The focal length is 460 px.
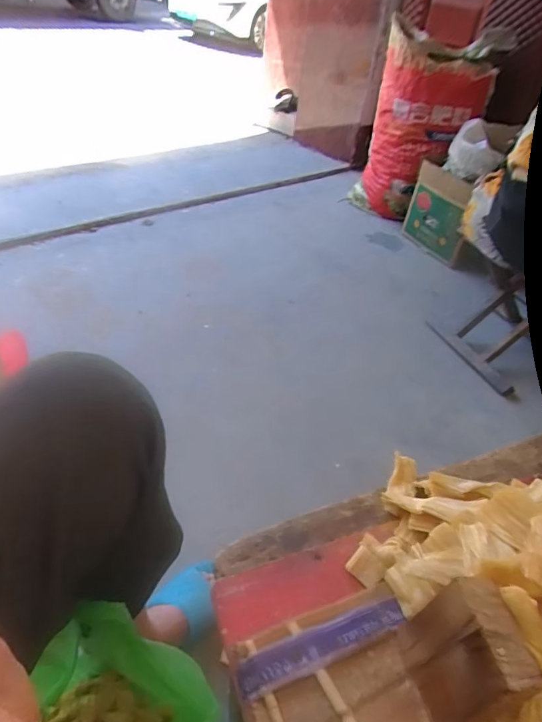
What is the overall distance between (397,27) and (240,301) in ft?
3.300

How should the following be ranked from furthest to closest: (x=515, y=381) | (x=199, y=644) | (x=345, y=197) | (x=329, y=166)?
(x=329, y=166), (x=345, y=197), (x=515, y=381), (x=199, y=644)

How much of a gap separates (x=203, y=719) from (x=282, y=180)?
6.403ft

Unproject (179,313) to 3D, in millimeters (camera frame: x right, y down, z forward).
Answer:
(-244, -128, 1225)

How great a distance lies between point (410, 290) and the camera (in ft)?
4.538

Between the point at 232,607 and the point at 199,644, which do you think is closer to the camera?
the point at 232,607

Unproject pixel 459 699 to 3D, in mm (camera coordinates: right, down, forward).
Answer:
(80, 144, 194)

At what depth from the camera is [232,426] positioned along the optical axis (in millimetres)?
978

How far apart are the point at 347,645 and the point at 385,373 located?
892 millimetres

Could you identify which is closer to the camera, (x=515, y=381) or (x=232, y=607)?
(x=232, y=607)

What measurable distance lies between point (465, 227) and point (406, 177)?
678 millimetres

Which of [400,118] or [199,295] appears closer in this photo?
[199,295]

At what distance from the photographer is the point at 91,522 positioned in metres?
0.347

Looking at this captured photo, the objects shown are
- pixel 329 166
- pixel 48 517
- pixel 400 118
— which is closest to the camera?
pixel 48 517

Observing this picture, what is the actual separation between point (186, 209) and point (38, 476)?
1518 millimetres

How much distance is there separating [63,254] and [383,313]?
3.150ft

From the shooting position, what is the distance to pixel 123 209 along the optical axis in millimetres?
1770

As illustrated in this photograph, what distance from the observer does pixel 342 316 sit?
4.140 feet

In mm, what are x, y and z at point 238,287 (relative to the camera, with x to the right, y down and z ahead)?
(-93, -212, 1327)

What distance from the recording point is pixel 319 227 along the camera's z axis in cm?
171.2

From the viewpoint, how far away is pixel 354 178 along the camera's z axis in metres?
2.122

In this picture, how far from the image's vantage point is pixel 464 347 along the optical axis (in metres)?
1.177

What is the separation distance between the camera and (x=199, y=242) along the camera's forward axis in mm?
1516
